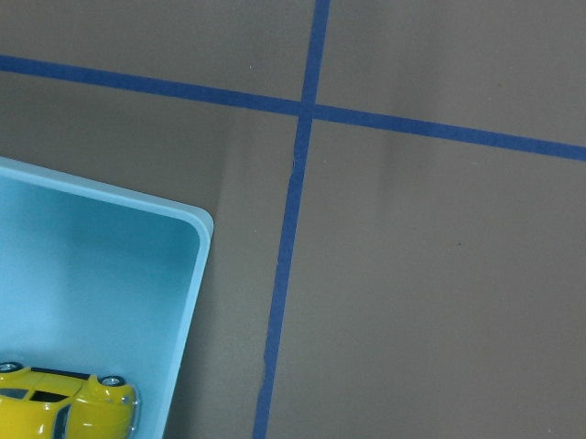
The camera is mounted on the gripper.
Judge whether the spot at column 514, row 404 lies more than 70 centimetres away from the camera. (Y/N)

N

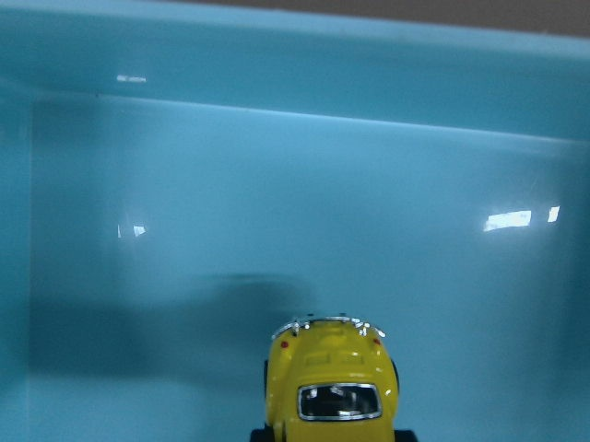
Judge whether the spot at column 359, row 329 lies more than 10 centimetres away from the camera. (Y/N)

Y

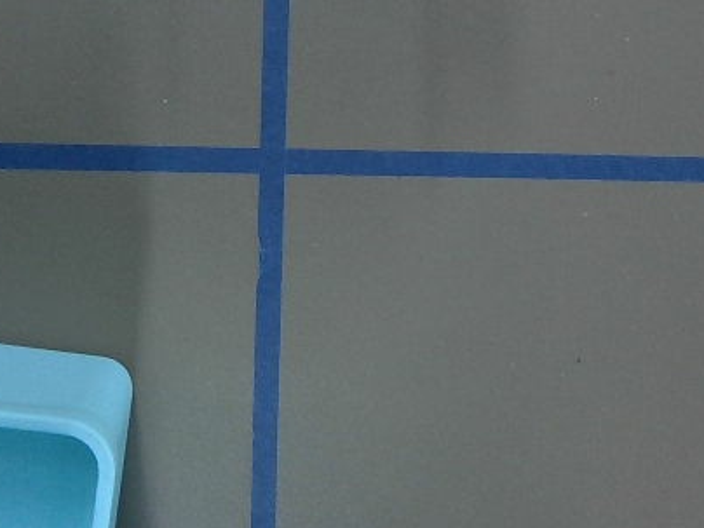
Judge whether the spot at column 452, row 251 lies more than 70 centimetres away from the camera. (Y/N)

N

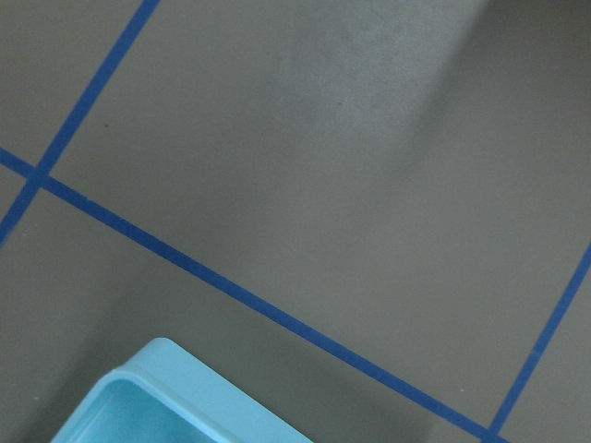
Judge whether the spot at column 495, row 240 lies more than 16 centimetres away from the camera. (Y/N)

Y

